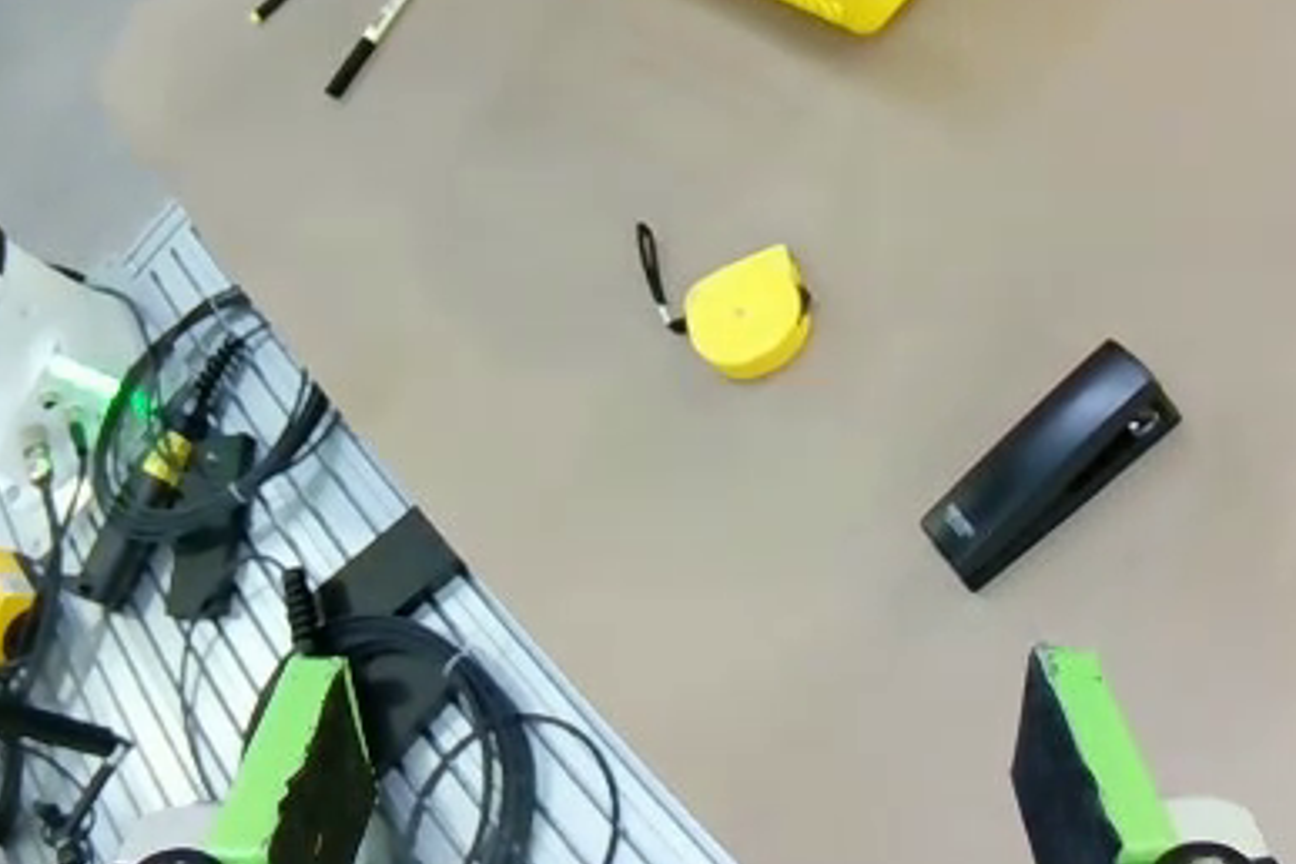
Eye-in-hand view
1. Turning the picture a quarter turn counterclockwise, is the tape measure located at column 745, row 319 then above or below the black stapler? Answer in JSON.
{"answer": "below"}
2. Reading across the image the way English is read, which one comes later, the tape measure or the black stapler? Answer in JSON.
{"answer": "the black stapler"}
